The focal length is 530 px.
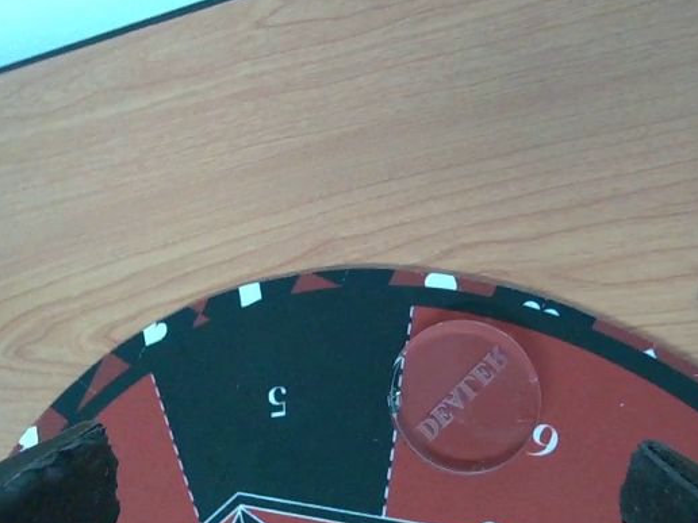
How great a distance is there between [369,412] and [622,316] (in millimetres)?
110

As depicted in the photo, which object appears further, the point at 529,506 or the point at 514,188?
the point at 514,188

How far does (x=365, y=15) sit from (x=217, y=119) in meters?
0.10

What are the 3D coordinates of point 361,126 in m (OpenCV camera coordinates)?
(0.007, -0.067, 0.266)

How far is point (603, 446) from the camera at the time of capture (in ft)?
0.63

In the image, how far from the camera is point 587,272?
211mm

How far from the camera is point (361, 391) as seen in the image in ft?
0.75

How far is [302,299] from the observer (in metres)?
0.25

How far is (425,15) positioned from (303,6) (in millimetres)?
73

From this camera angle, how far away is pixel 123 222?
0.31 m

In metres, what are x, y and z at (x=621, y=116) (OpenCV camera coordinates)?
(0.116, -0.062, 0.222)

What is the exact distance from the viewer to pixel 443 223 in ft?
0.78

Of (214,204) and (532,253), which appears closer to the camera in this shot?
(532,253)

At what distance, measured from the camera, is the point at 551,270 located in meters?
0.22

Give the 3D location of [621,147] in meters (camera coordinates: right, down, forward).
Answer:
(0.115, -0.048, 0.219)

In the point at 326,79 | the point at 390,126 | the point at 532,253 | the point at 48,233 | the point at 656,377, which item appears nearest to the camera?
the point at 656,377

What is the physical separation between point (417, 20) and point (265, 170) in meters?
0.11

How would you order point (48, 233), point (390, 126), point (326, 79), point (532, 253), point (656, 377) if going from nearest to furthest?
1. point (656, 377)
2. point (532, 253)
3. point (390, 126)
4. point (326, 79)
5. point (48, 233)

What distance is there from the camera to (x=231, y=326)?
261mm

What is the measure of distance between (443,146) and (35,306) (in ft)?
0.82

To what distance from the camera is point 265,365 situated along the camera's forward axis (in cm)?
24.9

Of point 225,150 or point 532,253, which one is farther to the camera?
point 225,150

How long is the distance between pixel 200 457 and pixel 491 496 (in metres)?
0.13
